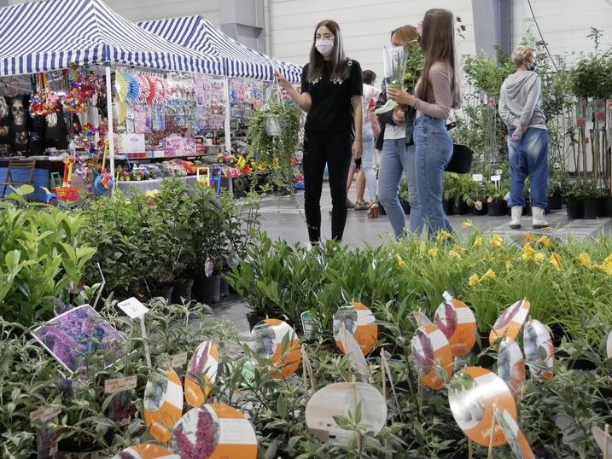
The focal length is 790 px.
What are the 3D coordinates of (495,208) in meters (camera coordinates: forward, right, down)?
(8.34, 1.97, -0.22)

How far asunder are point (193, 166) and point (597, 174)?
5.38 meters

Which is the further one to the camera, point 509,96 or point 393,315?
point 509,96

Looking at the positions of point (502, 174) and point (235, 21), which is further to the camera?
point (235, 21)

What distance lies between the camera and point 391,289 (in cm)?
245

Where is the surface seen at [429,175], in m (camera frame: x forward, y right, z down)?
(4.32, 0.67, -0.29)

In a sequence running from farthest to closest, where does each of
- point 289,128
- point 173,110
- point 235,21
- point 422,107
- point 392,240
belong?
1. point 235,21
2. point 173,110
3. point 289,128
4. point 422,107
5. point 392,240

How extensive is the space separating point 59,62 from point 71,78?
682 mm

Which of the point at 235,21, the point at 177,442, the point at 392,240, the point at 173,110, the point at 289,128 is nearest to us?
the point at 177,442

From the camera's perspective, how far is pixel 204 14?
61.7 ft

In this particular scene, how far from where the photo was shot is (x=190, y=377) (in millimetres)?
1490

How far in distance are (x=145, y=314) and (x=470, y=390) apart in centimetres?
101

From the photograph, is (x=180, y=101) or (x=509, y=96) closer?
(x=509, y=96)

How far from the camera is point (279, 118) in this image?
536 cm

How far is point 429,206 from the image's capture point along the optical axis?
432cm

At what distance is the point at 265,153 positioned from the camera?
5.56 meters

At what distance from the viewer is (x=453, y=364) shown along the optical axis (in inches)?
61.9

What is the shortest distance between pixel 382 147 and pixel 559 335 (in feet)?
8.49

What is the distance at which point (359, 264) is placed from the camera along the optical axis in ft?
8.30

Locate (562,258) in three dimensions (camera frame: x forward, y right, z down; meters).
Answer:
(2.68, 0.86, 0.10)

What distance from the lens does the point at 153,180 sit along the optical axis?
32.1 feet

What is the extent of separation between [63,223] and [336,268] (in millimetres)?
959

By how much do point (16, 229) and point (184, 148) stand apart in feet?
28.1
